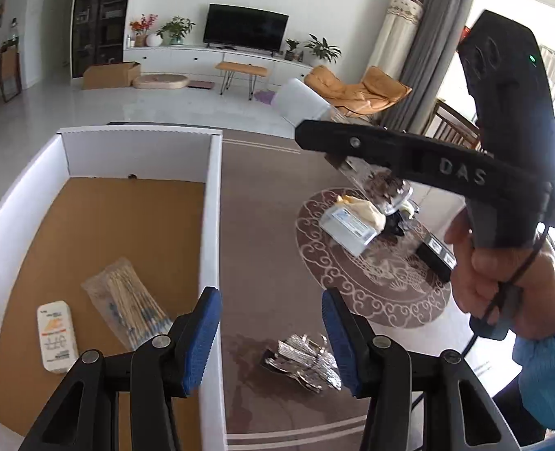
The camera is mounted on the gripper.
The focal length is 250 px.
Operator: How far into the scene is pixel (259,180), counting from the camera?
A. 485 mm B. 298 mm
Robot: A
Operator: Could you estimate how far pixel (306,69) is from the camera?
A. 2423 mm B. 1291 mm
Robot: A
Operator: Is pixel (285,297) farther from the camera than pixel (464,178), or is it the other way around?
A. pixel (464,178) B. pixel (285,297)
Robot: B
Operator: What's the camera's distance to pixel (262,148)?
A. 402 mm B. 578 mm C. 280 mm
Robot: B
